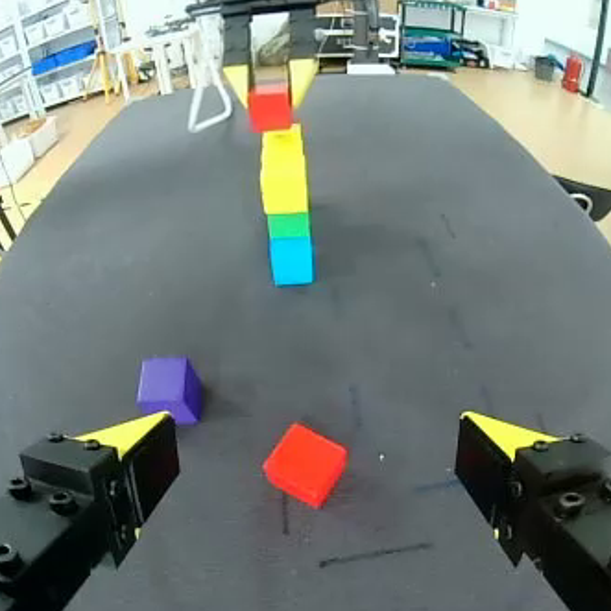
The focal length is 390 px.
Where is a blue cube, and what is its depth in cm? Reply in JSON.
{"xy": [292, 268], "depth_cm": 29.2}
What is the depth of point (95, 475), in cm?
6.0
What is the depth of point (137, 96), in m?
3.312
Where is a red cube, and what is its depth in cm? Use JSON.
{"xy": [305, 466], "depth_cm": 17.2}
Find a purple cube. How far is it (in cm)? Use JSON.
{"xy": [168, 386], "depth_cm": 20.2}
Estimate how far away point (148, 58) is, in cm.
355.4
